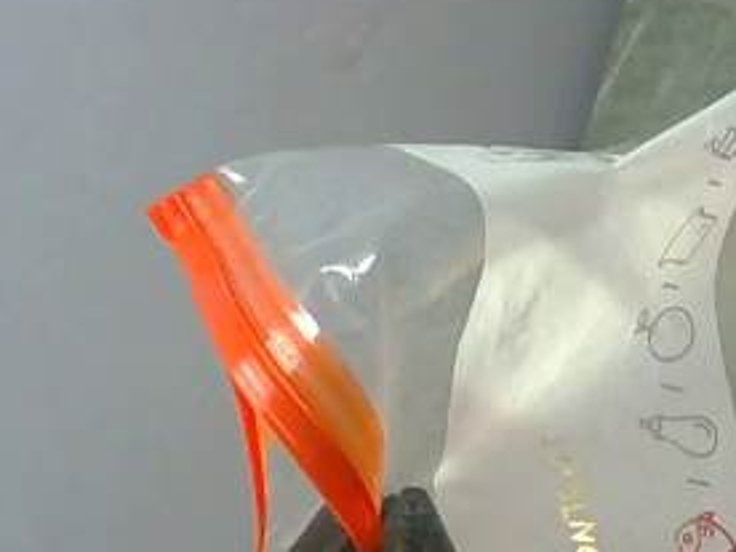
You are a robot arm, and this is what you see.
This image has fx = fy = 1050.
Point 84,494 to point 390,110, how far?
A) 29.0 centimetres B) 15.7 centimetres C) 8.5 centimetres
A) 29.0 centimetres
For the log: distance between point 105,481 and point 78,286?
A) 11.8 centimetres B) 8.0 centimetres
A) 11.8 centimetres
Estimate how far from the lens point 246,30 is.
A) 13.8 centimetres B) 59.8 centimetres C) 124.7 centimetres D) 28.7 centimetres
B) 59.8 centimetres
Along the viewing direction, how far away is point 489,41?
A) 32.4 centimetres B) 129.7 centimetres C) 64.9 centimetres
C) 64.9 centimetres
